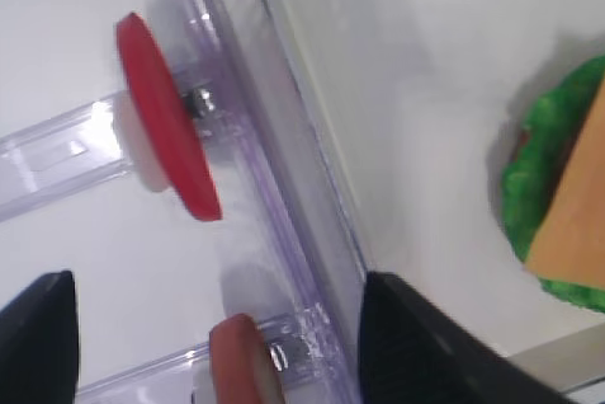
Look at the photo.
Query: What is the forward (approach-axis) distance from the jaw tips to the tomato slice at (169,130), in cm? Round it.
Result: About 8 cm
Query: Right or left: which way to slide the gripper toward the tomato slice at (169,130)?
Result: Left
